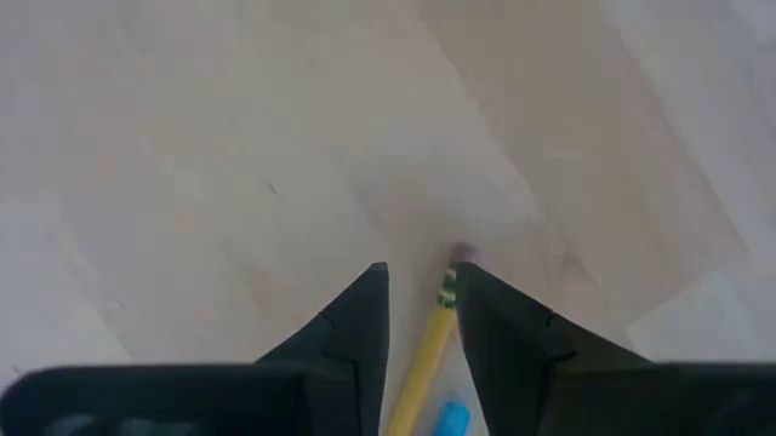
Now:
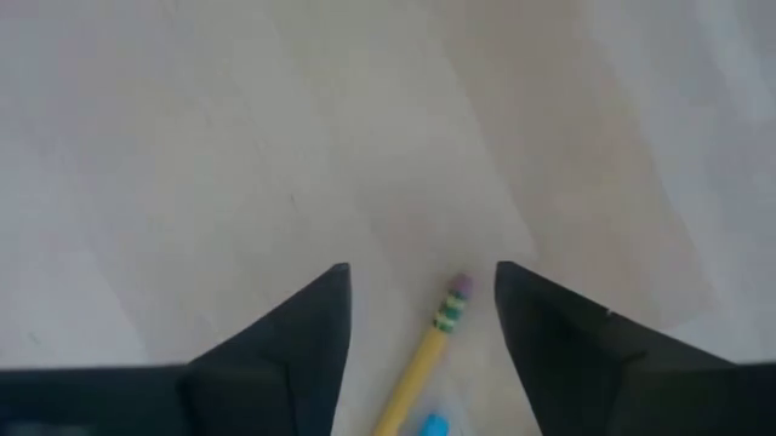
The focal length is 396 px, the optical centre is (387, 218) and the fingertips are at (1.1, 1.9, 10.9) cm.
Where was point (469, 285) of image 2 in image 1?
[472, 255]
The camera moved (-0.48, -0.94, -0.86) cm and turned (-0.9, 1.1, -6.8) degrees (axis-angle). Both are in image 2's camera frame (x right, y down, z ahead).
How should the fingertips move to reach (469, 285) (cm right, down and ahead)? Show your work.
In image 1: (472, 255)
Lens distortion: small
With the camera's turn undone = (472, 255) rotated by (0.9, -1.1, 6.8) degrees = (459, 258)
Disparity in y = 258 − 285 = -27 px
Pixels from centre = 258 − 218 = 40 px
Depth = (focal length × move down − pixels from centre × move ahead) ÷ disparity = (396 × (-0.94) − 40 × (-0.86)) ÷ (-27) = (-372.24 − (-34.4)) ÷ (-27) = -337.84 ÷ (-27) = 12.5 cm
Right of the camera = (x − centre x) × depth ÷ focal length = (469 − 387) × 12.5 ÷ 396 = 2.6 cm
Down from the camera = (y − centre y) × depth ÷ focal length = (285 − 218) × 12.5 ÷ 396 = 2.1 cm
From the fingertips = (right, down, depth) − fingertips = (2.6, 2.1, 12.5) − (1.1, 1.9, 10.9) = (1.5, 0.2, 1.6) cm
Is that point where the fingertips would close? maybe
